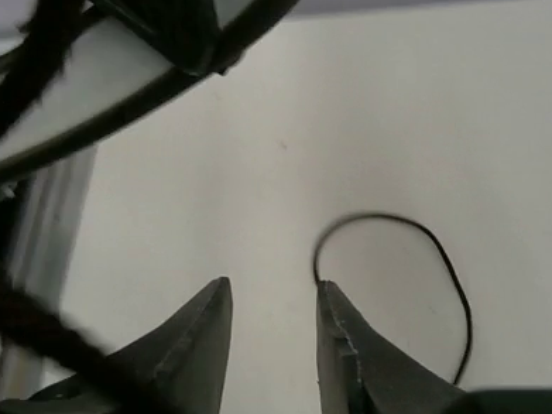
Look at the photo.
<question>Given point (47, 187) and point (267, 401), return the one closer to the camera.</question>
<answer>point (267, 401)</answer>
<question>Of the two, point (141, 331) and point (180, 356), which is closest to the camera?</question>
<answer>point (180, 356)</answer>
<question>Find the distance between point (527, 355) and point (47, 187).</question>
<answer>0.478 m</answer>
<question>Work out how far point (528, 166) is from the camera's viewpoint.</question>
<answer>0.539 m</answer>
